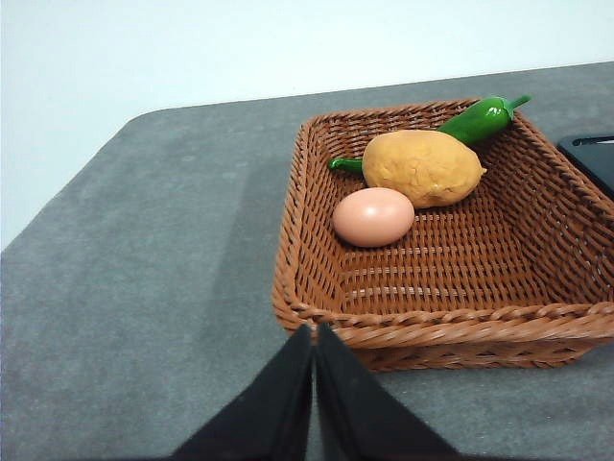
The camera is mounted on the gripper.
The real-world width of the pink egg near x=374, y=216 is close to 5.8 cm.
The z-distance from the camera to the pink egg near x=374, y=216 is 30.4 cm.
